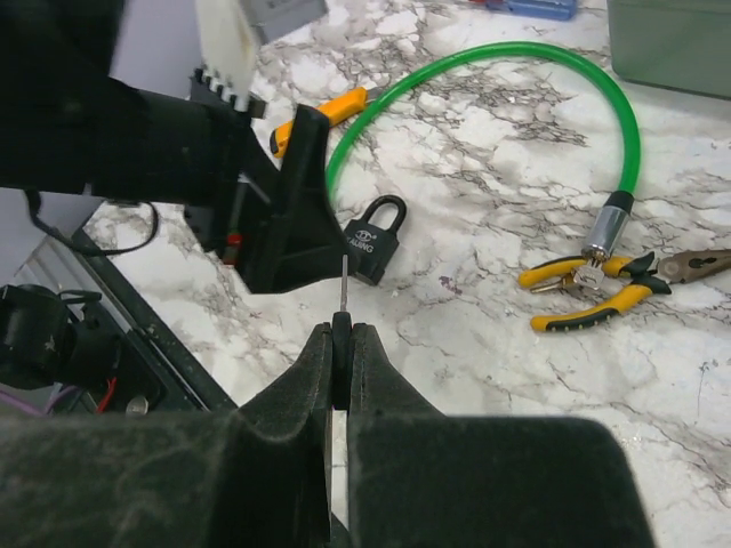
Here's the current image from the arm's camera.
**Question:** Which is at less depth: the surface at 533,154 or the surface at 675,521?
[A] the surface at 533,154 [B] the surface at 675,521
**Answer:** B

**Question:** How much distance separates the camera from the surface at 295,316?
[A] 89.0 centimeters [B] 44.2 centimeters [C] 126.3 centimeters [D] 62.7 centimeters
**Answer:** B

**Question:** What depth does the camera see the surface at 119,200 at?
[A] 34.2 centimeters [B] 53.0 centimeters [C] 22.1 centimeters [D] 82.1 centimeters
**Answer:** C

**Question:** Which is closest to the camera between the surface at 312,258 and the surface at 572,81?
[A] the surface at 572,81 [B] the surface at 312,258
**Answer:** B

